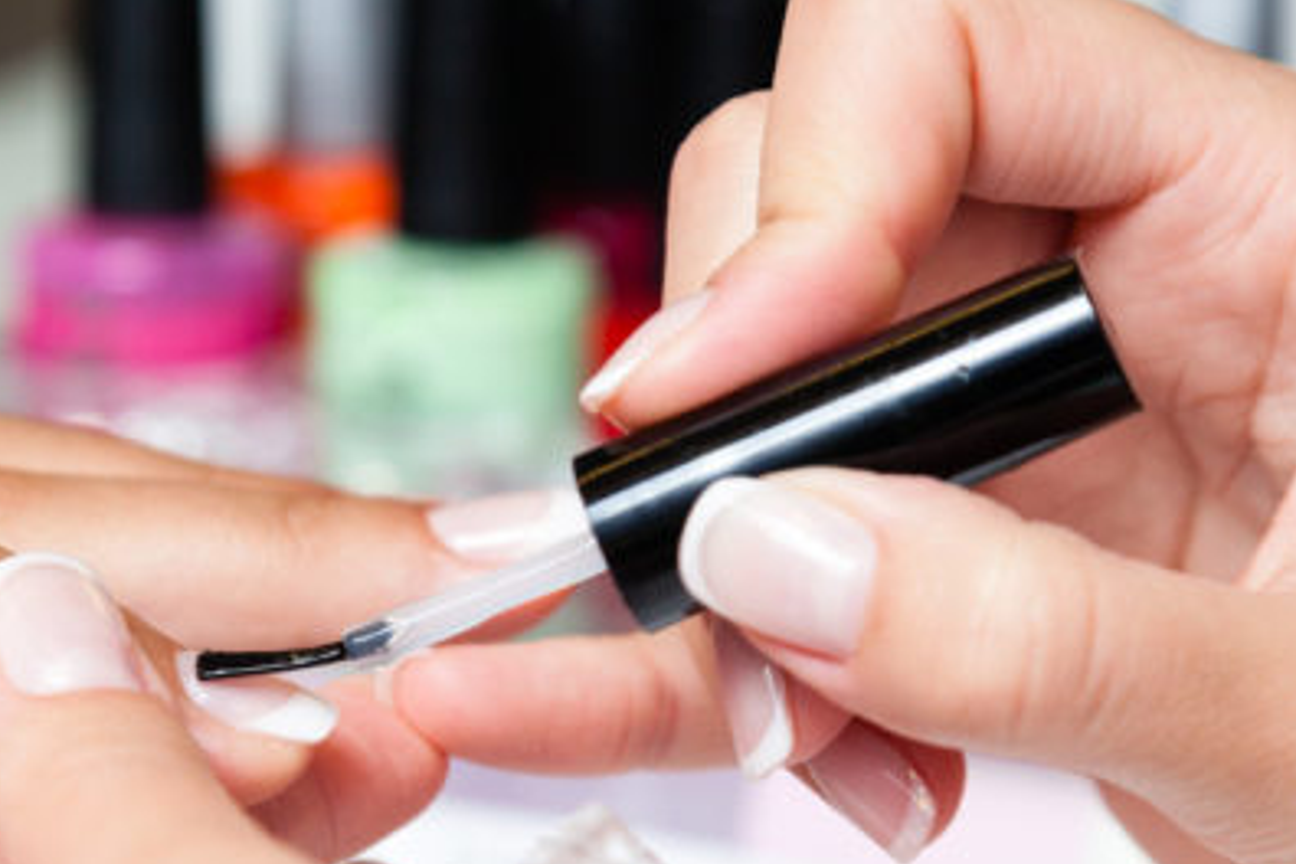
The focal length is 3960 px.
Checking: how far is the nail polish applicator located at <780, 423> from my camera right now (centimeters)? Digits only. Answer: 27.2
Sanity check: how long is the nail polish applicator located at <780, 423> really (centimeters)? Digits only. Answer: 6.6
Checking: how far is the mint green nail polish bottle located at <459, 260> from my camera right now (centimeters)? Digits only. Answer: 43.4
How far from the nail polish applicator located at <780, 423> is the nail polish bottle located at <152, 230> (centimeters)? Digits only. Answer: 19.7
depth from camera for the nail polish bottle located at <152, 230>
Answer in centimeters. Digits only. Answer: 46.0
